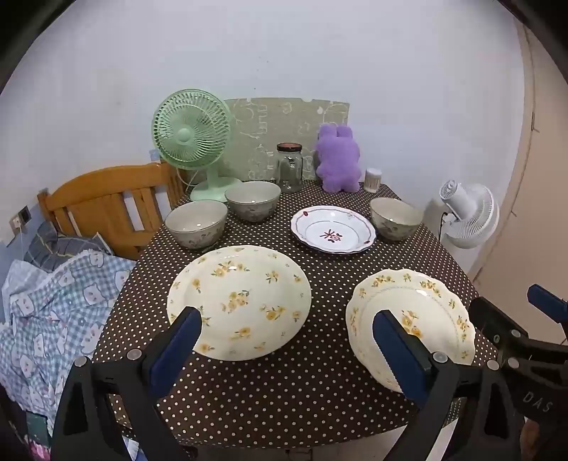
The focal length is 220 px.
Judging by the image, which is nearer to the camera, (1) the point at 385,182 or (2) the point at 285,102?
(2) the point at 285,102

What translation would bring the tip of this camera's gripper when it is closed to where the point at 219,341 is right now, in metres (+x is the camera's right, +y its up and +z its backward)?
(-0.079, -0.079, -0.105)

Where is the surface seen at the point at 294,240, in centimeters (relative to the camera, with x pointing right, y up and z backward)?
(1.8, 1.2, -44.3)

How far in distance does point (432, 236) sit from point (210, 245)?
0.527m

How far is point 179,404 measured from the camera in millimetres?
184

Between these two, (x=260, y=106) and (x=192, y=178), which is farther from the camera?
(x=192, y=178)

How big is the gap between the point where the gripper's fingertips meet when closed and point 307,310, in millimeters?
149

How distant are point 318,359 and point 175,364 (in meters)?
0.215

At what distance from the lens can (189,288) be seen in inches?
11.77

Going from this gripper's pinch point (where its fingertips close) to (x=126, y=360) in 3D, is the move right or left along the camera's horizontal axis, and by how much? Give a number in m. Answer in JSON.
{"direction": "left", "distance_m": 0.059}

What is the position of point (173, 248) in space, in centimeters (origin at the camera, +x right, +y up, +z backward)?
(-23.6, -0.4, -41.6)

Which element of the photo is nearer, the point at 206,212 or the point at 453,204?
the point at 206,212

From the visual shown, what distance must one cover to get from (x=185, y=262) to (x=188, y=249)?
0.040m

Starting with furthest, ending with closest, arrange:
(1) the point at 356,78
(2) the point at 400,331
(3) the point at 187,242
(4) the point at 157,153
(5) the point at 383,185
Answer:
(5) the point at 383,185
(4) the point at 157,153
(1) the point at 356,78
(3) the point at 187,242
(2) the point at 400,331

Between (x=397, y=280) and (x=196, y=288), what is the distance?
1.039 ft

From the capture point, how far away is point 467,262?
1063 mm

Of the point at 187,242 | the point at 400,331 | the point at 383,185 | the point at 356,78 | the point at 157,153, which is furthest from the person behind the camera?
the point at 383,185

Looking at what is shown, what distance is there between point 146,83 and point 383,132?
0.823 metres

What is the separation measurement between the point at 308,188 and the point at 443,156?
24.07 inches

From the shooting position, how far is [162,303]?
304 mm

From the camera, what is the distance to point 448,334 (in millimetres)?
242

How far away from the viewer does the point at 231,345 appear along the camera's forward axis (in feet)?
0.753

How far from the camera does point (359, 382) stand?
21.7 cm

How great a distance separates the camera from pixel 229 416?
0.597ft

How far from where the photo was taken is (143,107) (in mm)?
501

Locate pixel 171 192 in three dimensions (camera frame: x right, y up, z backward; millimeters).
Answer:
(-401, 190, -675)

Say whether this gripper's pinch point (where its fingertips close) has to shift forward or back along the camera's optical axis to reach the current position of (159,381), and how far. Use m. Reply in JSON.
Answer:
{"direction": "back", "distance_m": 0.071}
